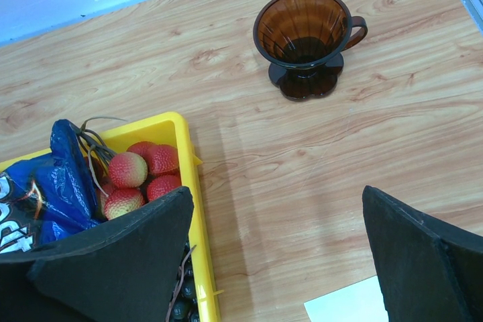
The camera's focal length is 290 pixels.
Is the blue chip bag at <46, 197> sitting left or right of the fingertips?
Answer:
Left
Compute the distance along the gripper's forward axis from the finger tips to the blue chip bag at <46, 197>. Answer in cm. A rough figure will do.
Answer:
7 centimetres
